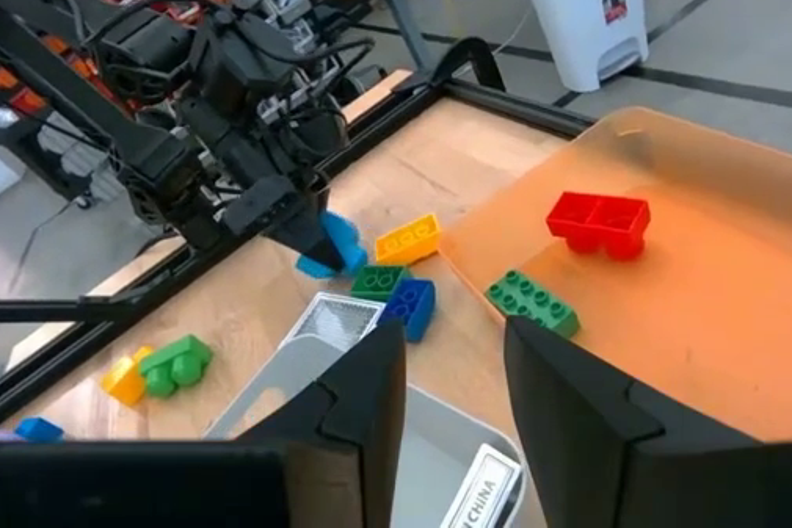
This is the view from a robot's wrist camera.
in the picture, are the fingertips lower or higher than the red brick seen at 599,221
lower
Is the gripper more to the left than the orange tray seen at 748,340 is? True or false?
true
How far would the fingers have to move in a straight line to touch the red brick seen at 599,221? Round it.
28 centimetres
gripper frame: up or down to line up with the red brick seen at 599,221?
down
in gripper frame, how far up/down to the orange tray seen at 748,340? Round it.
down: 9 centimetres
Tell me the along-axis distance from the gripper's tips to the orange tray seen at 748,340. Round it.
15 centimetres
